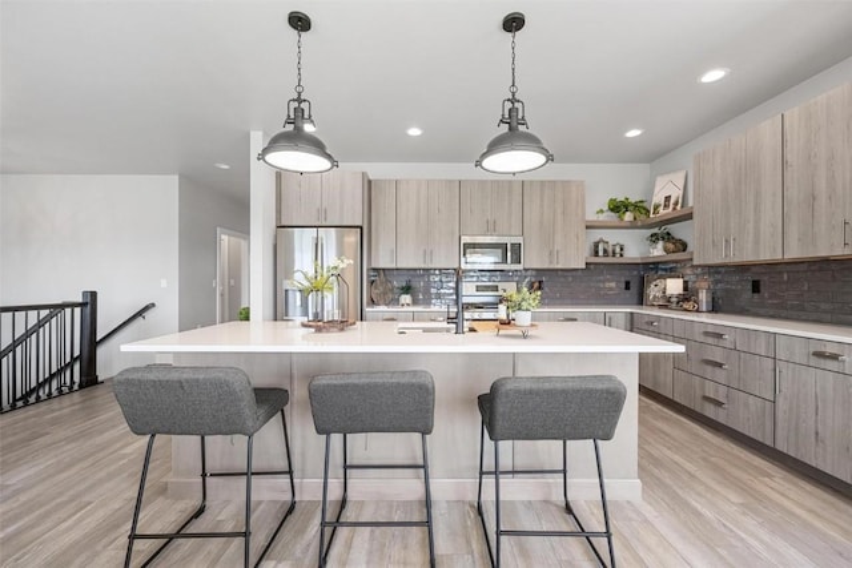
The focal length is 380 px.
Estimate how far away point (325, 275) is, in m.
2.205
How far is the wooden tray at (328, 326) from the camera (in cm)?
218.9
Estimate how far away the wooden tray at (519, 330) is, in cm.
206.6
